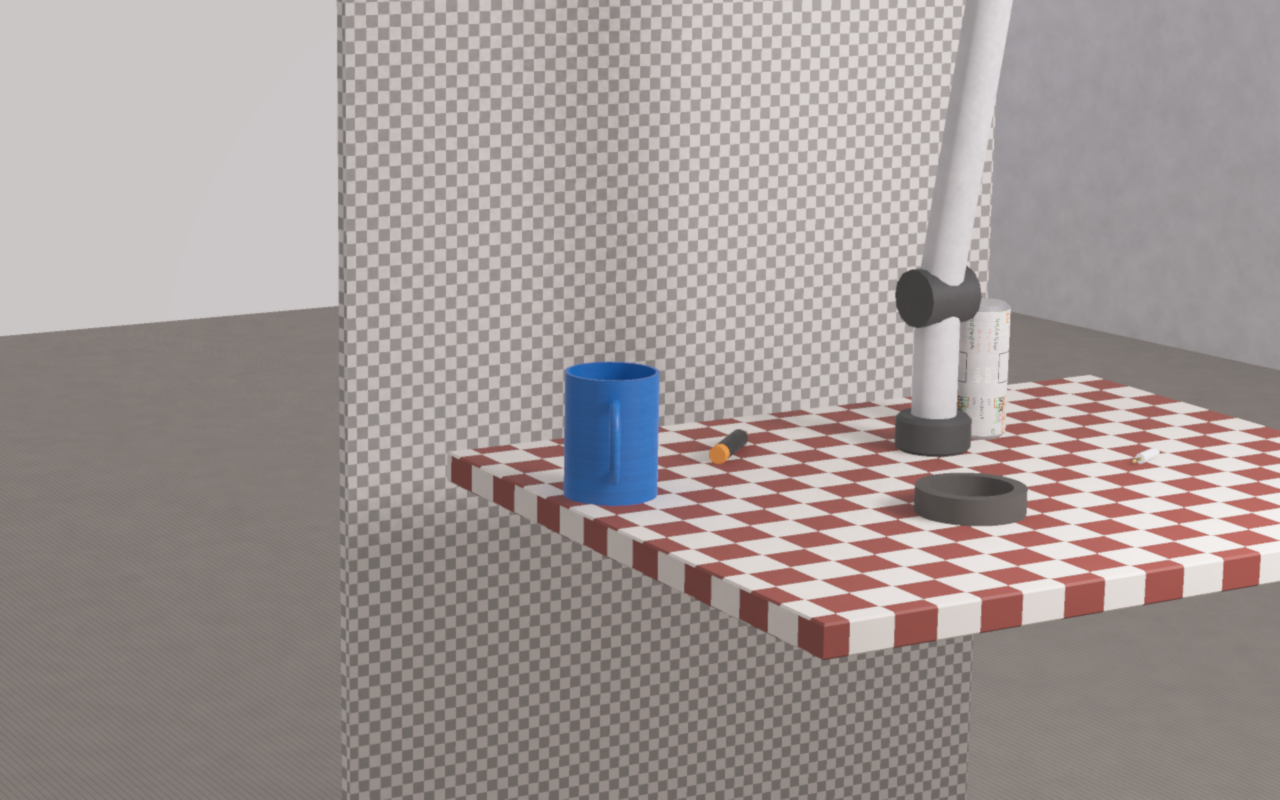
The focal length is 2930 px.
- the point at x=1127, y=786 depth estimate: 4.03m
- the point at x=1044, y=49 z-depth: 7.26m
- depth at the mug at pixel x=611, y=433: 2.57m
- camera range to the point at x=1015, y=415: 3.00m
